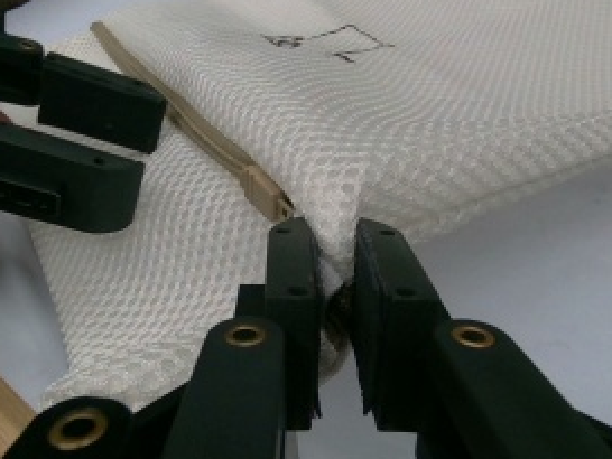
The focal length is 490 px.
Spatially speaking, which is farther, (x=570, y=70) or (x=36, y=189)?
(x=570, y=70)

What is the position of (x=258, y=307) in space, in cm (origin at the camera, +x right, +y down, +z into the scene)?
(-0.8, 1.4, 8.5)

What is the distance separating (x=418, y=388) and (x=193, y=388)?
1.44 inches

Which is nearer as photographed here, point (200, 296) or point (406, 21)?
point (200, 296)

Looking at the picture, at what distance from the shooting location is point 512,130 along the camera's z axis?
0.134 metres

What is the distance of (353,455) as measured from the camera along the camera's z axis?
5.48 inches

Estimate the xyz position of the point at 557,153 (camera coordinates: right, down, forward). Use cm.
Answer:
(7.0, -2.1, 13.9)

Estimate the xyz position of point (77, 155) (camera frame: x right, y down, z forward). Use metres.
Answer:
(-0.051, -0.016, 0.107)

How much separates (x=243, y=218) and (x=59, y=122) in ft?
0.246

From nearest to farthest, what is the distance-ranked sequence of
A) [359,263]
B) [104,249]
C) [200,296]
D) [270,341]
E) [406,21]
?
[270,341], [359,263], [200,296], [104,249], [406,21]

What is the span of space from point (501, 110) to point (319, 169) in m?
0.135

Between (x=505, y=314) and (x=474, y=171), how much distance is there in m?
0.056

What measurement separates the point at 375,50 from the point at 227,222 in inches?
6.24

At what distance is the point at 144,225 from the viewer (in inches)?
6.40

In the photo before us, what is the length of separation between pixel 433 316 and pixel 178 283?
0.090m

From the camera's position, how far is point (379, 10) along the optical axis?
0.959 ft

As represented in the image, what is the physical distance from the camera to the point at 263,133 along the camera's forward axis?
140 millimetres

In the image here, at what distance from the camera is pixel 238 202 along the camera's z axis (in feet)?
0.499

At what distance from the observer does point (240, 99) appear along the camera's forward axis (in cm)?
16.0

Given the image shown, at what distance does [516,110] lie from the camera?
21.7 cm

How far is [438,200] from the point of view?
129 mm

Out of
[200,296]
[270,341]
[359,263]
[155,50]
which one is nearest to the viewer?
[270,341]
